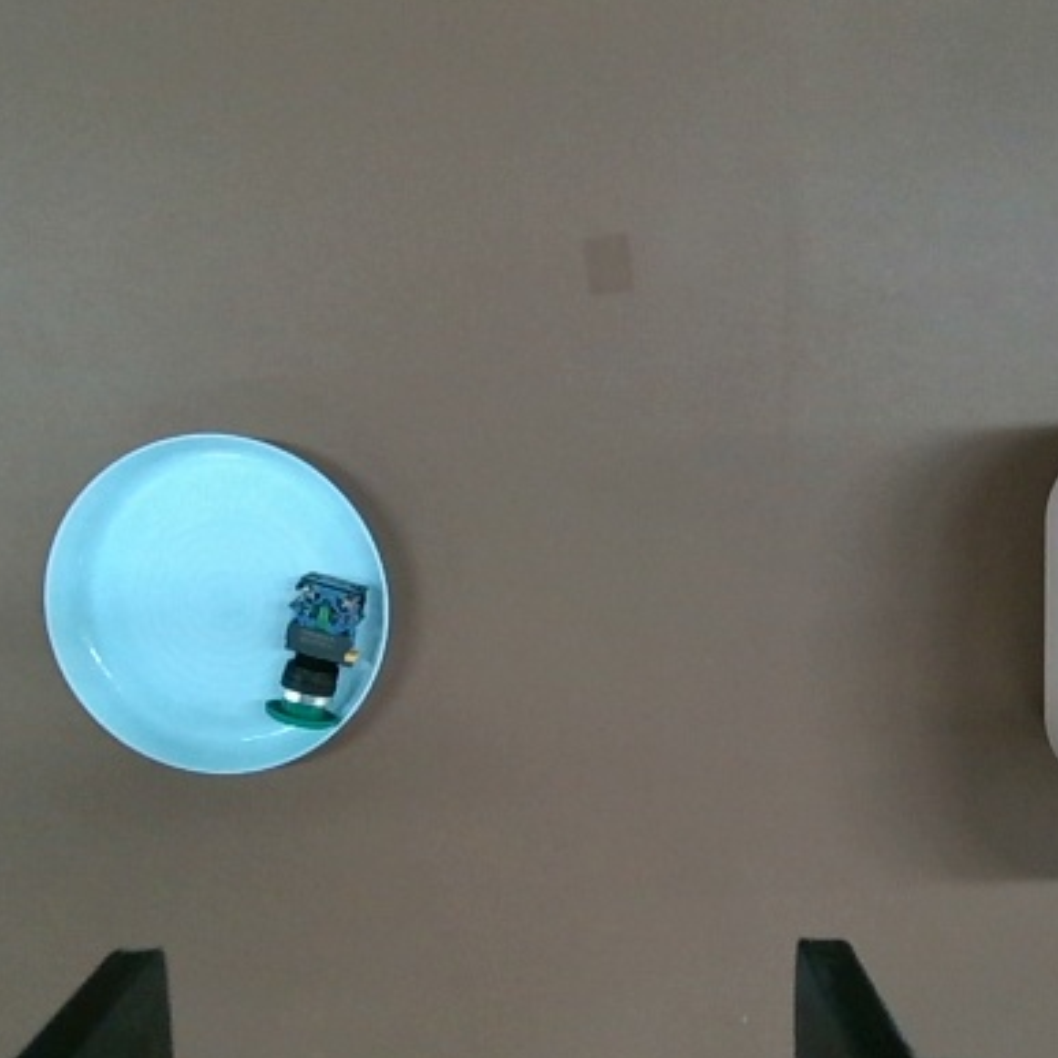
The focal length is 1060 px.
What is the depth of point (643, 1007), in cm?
60.9
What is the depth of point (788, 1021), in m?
0.610
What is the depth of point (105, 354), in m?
0.563
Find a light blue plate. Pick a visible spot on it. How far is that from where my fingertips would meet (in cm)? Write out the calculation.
Where the fingertips would meet: pixel (489, 961), depth ~ 16.4 cm
Light blue plate: pixel (179, 556), depth ~ 57.4 cm
Forward = object depth - fingertip depth = 57.4 - 16.4 = 41.0 cm
Right of the fingertips ~ -19.4 cm
Down from the fingertips ~ -6.5 cm
Straight-line distance = sqrt(forward**2 + right**2 + down**2) = sqrt(41.0**2 + (-19.4)**2 + (-6.5)**2) = 45.8 cm
